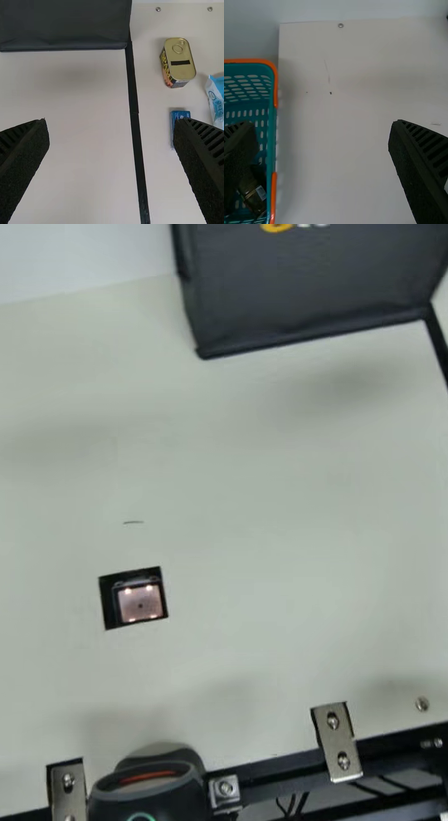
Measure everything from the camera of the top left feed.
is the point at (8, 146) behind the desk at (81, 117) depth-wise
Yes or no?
No
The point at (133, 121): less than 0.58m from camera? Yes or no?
Yes
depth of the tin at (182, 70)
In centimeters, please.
The tin at (182, 70) is at a depth of 36.7cm.
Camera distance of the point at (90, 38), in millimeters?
The point at (90, 38) sits 403mm from the camera.
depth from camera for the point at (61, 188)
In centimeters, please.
Along the camera's viewing axis, the point at (61, 188) is 35.3cm out.
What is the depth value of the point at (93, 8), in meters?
Relative to the camera, the point at (93, 8) sits at a depth of 0.327m.
